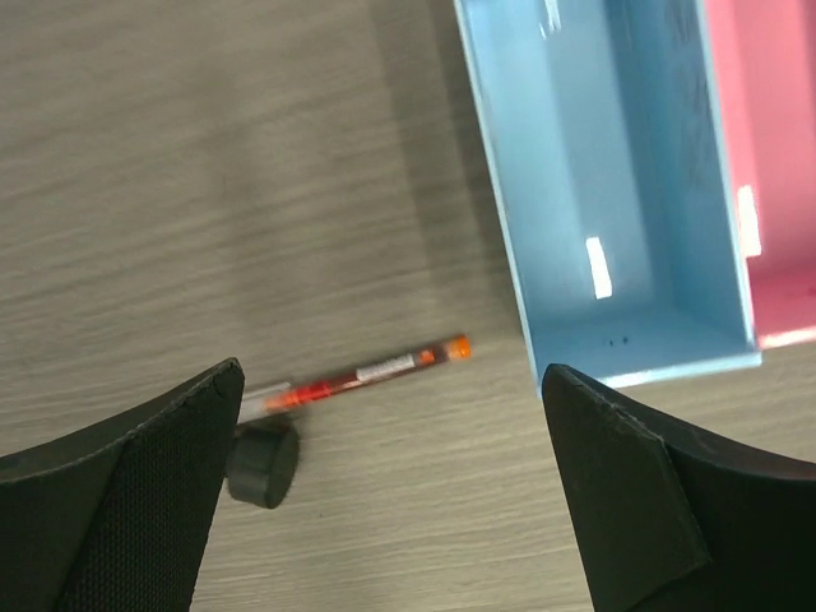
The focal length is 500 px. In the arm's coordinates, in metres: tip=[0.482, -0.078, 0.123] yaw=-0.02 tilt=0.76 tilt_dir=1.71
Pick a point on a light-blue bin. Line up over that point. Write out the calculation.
Light-blue bin: at (596, 96)
Where the gripper would land: (430, 318)
Offset right in the picture: about 0.075 m
Offset up in the picture: about 0.105 m
Picture right, in the arm's axes = (cos(yaw), sin(yaw)) = (cos(-0.02), sin(-0.02)) = (1.000, -0.020)
Picture up, in the arm's axes = (-sin(yaw), cos(yaw)) = (0.020, 1.000)
Move = offset right * picture right + offset up * picture up = 0.075 * (1.000, -0.020) + 0.105 * (0.020, 1.000) = (0.077, 0.103) m
Goal = tip + move = (0.482, -0.078) + (0.077, 0.103) = (0.559, 0.025) m
Length of the move = sqrt(0.077^2 + 0.103^2) = 0.129 m
Lined up before moving (within 0.02 m)? 0.129 >= 0.02, so no
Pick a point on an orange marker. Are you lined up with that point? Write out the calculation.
Orange marker: at (282, 398)
Where the gripper would land: (430, 318)
Offset right in the picture: about -0.077 m
Offset up in the picture: about -0.044 m
Picture right, in the arm's axes = (cos(yaw), sin(yaw)) = (cos(-0.02), sin(-0.02)) = (1.000, -0.020)
Picture up, in the arm's axes = (-sin(yaw), cos(yaw)) = (0.020, 1.000)
Move = offset right * picture right + offset up * picture up = -0.077 * (1.000, -0.020) + (-0.044) * (0.020, 1.000) = (-0.078, -0.042) m
Goal = tip + move = (0.482, -0.078) + (-0.078, -0.042) = (0.404, -0.120) m
Length of the move = sqrt((-0.078)^2 + (-0.042)^2) = 0.089 m
Lined up (within 0.02 m)? 0.089 >= 0.02, so no
